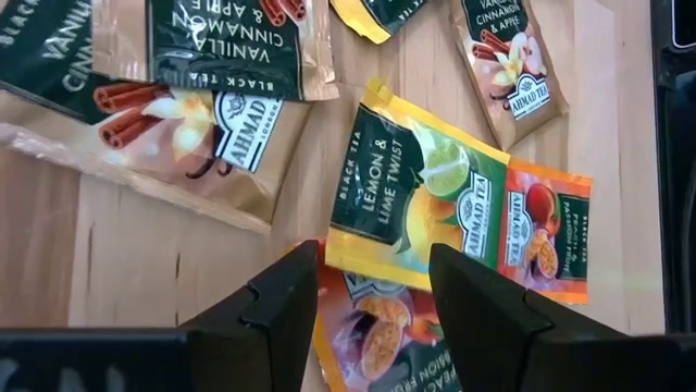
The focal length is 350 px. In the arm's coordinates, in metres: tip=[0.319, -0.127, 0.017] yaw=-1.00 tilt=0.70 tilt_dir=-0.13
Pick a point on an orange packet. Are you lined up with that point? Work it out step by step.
Orange packet: pixel (370, 328)
Where the gripper would land if it went straight down: (365, 260)
Error right in the picture ≈ 0.006 m
Error up in the picture ≈ -0.024 m
Picture right, in the arm's axes = (cos(yaw), sin(yaw)) = (cos(-1.00), sin(-1.00)) = (0.540, -0.841)
Picture up, in the arm's axes = (-sin(yaw), cos(yaw)) = (0.841, 0.540)
Move = error right · picture right + error up · picture up = 0.006 · (0.540, -0.841) + (-0.024) · (0.841, 0.540) = (-0.017, -0.018) m
Goal = tip + move = (0.319, -0.127) + (-0.017, -0.018) = (0.302, -0.145) m
Length of the move = √((-0.017)² + (-0.018)²) = 0.025 m
Lined up (within 0.02 m)? 0.025 ≥ 0.02, so no
